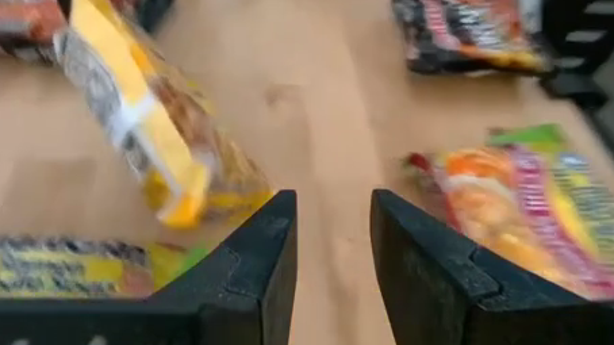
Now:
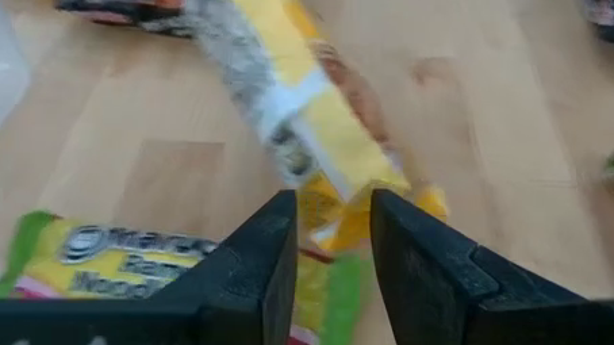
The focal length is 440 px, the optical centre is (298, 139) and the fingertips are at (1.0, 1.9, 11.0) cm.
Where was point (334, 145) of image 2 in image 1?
[162, 147]
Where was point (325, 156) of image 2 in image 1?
[156, 155]
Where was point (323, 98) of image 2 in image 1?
[154, 113]
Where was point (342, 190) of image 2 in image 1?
[170, 184]
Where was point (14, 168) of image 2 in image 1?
out of view
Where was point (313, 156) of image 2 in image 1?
[149, 156]
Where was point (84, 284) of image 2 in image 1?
out of view
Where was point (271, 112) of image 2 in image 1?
[120, 126]
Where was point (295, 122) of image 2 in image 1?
[136, 132]
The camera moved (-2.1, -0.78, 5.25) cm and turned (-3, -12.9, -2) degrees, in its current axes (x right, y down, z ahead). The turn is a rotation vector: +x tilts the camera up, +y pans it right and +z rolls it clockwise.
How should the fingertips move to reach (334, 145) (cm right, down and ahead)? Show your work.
Same point in image 1: (162, 147)
Lens distortion: small
With the camera's turn undone = (162, 147) rotated by (3, 12.9, 2) degrees = (265, 121)
Parallax in x = 265 − 334 = -69 px
Pixels from centre = 265 − 298 = -33 px
Depth = (focal length × move right − pixels from centre × move ahead) ÷ parallax = (440 × (-2.1) − (-33) × 5.25) ÷ (-69) = (-924 − (-173.25)) ÷ (-69) = -750.75 ÷ (-69) = 10.9 cm
Right of the camera = (x − centre x) × depth ÷ focal length = (334 − 298) × 10.9 ÷ 440 = 0.9 cm
Down from the camera = (y − centre y) × depth ÷ focal length = (145 − 139) × 10.9 ÷ 440 = 0.1 cm
Offset = (right, down, depth) − fingertips = (0.9, 0.1, 10.9) − (1.0, 1.9, 11.0) = (-0.1, -1.8, -0.1) cm
Would closing now pinch that exact spot? maybe
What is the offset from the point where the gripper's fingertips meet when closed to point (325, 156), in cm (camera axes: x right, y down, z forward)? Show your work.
Same point in image 1: (156, 155)
Lens distortion: small
With the camera's turn undone = (156, 155) rotated by (3, 12.9, 2) degrees = (260, 129)
Parallax in x = 260 − 325 = -65 px
Pixels from centre = 260 − 298 = -38 px
Depth = (focal length × move right − pixels from centre × move ahead) ÷ parallax = (440 × (-2.1) − (-38) × 5.25) ÷ (-65) = (-924 − (-199.5)) ÷ (-65) = -724.5 ÷ (-65) = 11.1 cm
Right of the camera = (x − centre x) × depth ÷ focal length = (325 − 298) × 11.1 ÷ 440 = 0.7 cm
Down from the camera = (y − centre y) × depth ÷ focal length = (156 − 139) × 11.1 ÷ 440 = 0.4 cm
Offset = (right, down, depth) − fingertips = (0.7, 0.4, 11.1) − (1.0, 1.9, 11.0) = (-0.3, -1.5, 0.1) cm
Would closing now pinch that exact spot? maybe
